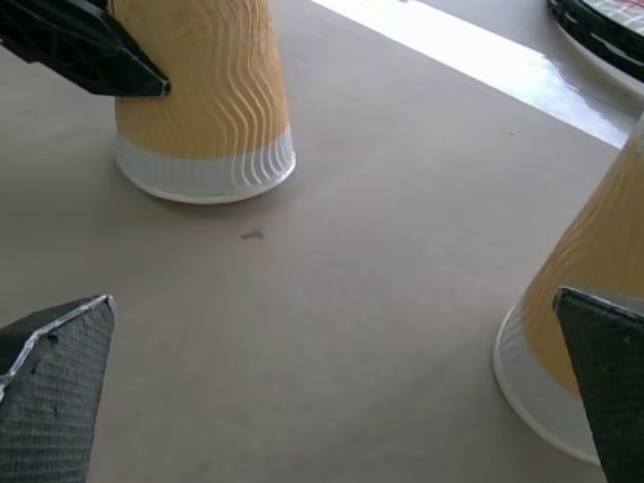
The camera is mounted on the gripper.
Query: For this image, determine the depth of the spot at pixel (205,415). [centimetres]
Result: Roughly 17.2 centimetres.
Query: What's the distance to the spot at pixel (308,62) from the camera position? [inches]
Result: 12.7 inches or so.
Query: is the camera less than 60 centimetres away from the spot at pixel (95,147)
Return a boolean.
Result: true
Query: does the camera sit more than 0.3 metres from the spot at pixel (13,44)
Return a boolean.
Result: false
